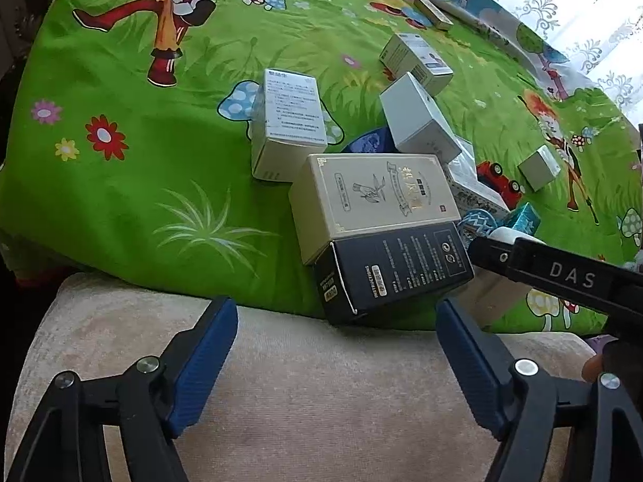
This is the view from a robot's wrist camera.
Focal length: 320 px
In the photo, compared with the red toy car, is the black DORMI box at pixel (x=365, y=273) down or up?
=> down
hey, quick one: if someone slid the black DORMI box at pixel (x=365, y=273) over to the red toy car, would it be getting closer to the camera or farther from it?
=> farther
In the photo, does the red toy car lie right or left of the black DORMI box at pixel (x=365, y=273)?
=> right
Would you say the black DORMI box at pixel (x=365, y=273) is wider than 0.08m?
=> no
